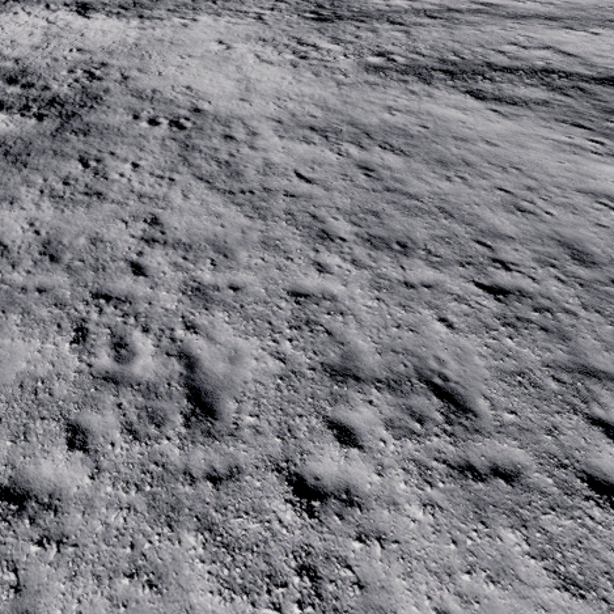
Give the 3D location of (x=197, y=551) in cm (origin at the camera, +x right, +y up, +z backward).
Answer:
(-141, -310, -522)

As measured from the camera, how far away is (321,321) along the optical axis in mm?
8259

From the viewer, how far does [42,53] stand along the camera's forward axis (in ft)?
74.2

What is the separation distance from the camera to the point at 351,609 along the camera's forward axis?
4905mm

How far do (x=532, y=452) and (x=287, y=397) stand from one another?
12.3 ft

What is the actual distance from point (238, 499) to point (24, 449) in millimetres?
3381

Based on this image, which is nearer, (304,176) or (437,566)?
(437,566)

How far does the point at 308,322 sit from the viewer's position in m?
8.22

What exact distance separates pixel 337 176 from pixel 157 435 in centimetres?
926

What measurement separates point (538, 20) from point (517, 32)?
4527 mm

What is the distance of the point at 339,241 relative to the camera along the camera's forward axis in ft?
33.6

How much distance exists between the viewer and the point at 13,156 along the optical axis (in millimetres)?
13152

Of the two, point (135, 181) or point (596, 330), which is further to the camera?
point (135, 181)

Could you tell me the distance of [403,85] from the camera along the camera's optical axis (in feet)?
62.7

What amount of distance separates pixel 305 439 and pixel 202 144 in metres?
11.4

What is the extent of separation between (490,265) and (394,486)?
5.88 metres

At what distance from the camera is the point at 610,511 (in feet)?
19.4

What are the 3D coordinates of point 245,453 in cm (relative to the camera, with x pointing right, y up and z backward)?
(-94, -219, -620)

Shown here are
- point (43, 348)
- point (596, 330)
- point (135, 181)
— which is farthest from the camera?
point (135, 181)

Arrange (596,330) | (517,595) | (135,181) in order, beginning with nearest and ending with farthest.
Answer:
(517,595), (596,330), (135,181)

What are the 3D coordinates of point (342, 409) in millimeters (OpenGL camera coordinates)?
(550, -1651, -6842)

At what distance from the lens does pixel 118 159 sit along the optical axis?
43.3 feet
